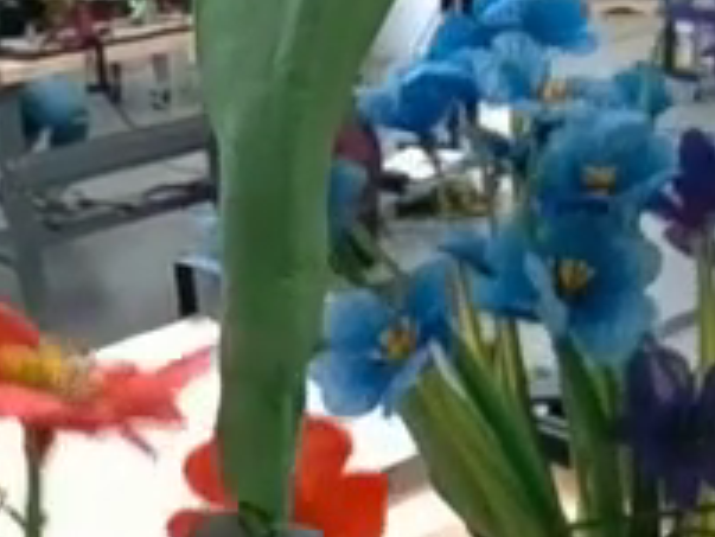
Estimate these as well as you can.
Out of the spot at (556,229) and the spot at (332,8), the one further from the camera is the spot at (556,229).
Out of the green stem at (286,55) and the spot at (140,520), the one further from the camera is the spot at (140,520).
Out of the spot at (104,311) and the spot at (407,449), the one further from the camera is the spot at (104,311).
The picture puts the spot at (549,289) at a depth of 23.7 cm.
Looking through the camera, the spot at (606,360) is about 23.7 cm away.
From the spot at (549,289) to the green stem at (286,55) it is 13.8 cm.
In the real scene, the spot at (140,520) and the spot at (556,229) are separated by 20.6 cm, point to point.
